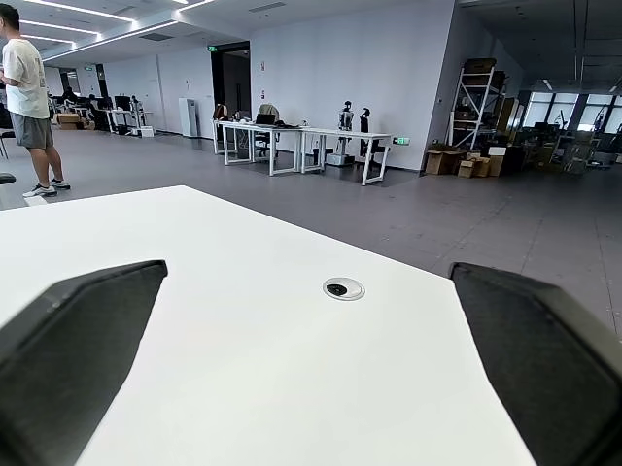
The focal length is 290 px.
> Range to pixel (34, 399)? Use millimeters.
50 mm
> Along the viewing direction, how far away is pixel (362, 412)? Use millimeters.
243 mm
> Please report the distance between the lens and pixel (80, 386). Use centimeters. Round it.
6 cm
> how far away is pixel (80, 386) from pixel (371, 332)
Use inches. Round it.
12 in
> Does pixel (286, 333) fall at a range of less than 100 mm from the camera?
no
